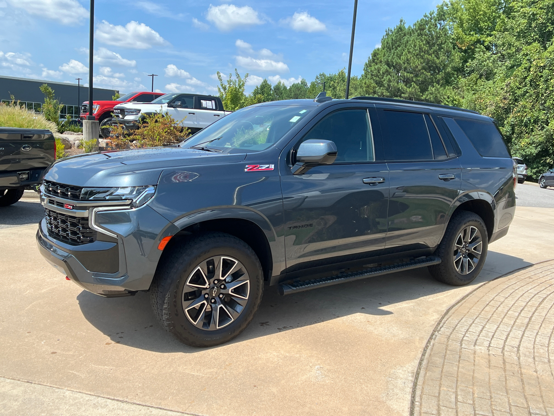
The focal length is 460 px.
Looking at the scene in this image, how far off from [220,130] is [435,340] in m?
2.85

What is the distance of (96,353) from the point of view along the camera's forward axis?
3.39 meters

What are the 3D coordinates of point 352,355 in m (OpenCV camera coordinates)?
(0.59, 1.15, 3.56)

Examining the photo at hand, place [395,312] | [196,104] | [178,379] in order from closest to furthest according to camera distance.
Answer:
1. [178,379]
2. [395,312]
3. [196,104]

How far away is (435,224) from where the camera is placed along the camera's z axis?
16.1 ft

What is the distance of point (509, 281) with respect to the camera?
5.75 meters

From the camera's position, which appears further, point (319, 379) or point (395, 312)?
point (395, 312)

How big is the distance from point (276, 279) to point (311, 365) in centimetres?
83

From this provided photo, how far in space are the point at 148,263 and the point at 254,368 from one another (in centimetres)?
107

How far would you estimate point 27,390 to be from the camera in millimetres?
2867

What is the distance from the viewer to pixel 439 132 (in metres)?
5.11

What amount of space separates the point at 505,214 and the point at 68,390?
17.0 feet

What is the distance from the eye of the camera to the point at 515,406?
9.78 ft

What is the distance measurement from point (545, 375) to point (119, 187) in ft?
11.2

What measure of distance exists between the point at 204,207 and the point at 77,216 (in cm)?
90

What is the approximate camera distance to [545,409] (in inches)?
116

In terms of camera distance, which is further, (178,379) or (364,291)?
(364,291)

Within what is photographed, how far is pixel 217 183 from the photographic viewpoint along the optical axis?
3455 mm

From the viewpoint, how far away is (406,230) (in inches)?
183

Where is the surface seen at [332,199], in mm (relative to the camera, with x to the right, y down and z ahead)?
(493, -72, 4016)

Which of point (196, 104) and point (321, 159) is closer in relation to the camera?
point (321, 159)

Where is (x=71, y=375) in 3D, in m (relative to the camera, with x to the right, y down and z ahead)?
(-1.38, 1.13, 3.07)

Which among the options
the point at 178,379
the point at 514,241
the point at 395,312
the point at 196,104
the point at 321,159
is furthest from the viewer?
the point at 196,104
